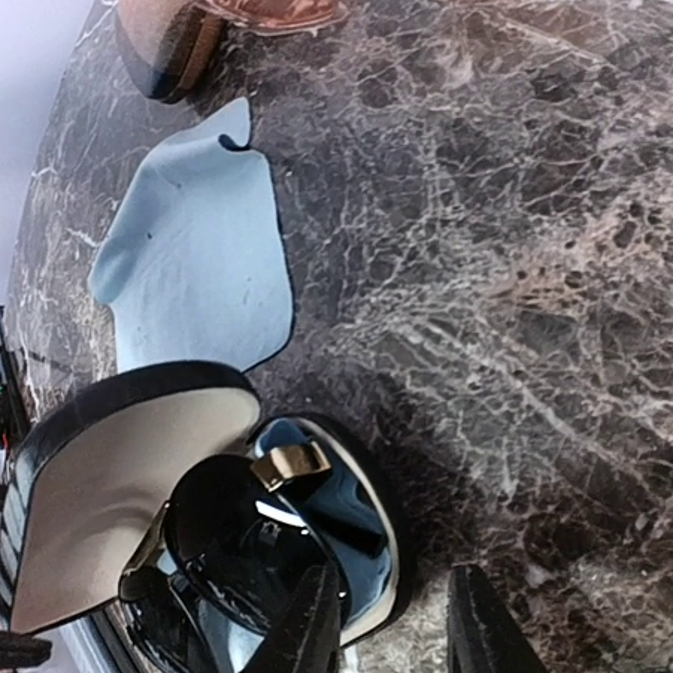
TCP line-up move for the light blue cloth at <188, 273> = 3.3 inches to the left and 0.9 inches up.
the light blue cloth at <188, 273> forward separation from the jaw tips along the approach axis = 4.8 inches.
